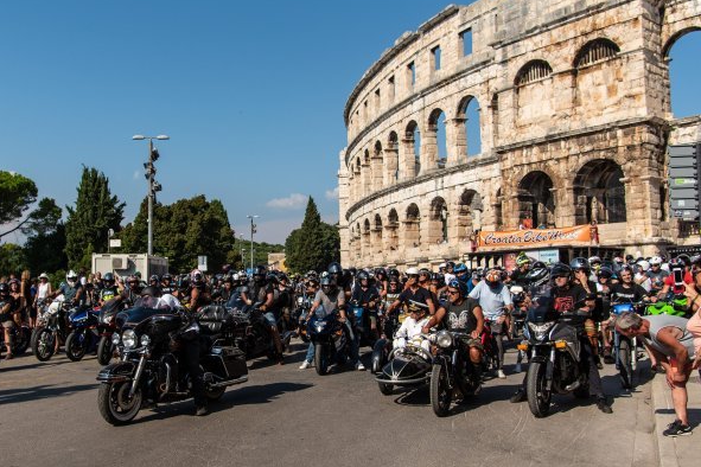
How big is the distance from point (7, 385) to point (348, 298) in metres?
6.38

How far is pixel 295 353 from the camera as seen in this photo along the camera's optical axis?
1453cm

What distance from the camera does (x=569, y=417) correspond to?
26.4 feet

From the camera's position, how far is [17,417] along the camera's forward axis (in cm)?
766

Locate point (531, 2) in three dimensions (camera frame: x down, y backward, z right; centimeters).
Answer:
(-1053, -3100, 825)

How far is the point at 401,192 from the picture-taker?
4051cm

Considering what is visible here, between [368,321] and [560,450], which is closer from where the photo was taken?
[560,450]

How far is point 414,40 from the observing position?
1556 inches

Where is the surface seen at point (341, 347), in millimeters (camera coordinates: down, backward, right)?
(2020, -11942, -176)

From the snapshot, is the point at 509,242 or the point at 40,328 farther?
the point at 509,242

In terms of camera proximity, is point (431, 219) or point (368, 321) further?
point (431, 219)

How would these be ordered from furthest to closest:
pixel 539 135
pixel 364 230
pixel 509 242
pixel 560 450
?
1. pixel 364 230
2. pixel 539 135
3. pixel 509 242
4. pixel 560 450

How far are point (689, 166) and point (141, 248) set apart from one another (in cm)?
5276

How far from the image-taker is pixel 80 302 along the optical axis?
13.4m

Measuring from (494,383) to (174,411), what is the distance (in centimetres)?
490

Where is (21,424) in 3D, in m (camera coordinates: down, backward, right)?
(2.14, -7.30, -3.66)

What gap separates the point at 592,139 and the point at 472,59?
332 inches

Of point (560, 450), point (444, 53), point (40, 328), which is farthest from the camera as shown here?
point (444, 53)

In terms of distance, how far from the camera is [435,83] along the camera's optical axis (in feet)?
120

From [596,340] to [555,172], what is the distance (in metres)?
21.5

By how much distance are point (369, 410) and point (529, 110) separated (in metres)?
25.6

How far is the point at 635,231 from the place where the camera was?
2691 cm

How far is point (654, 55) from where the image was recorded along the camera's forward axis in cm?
2763
